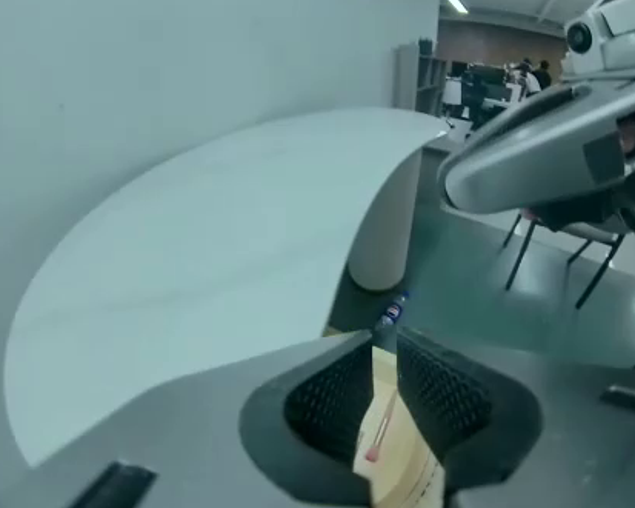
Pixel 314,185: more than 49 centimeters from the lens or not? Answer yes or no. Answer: no
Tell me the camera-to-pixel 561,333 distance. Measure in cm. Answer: 72.2 centimeters
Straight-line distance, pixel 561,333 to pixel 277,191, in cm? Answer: 136.2 centimeters
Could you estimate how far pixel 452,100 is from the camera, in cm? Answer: 137.4 centimeters
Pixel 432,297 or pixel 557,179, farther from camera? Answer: pixel 432,297
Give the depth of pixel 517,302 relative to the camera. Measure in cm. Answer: 90.6 centimeters
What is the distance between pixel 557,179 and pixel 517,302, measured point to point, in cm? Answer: 128.2 centimeters
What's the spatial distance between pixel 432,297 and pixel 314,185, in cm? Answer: 92.9 centimeters
